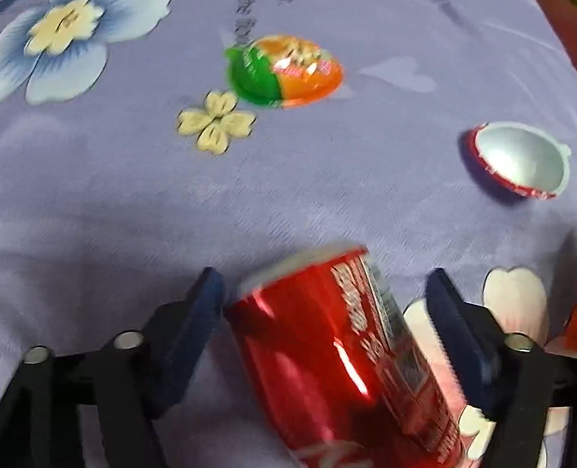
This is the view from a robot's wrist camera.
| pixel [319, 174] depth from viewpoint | 17.3 cm. |
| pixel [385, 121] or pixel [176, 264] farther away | Pixel [385, 121]. |
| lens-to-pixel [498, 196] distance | 18.6 cm. |
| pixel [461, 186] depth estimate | 18.5 cm. |
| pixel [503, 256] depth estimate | 17.3 cm. |
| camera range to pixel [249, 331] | 10.4 cm. |
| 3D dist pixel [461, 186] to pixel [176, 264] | 16.3 cm. |
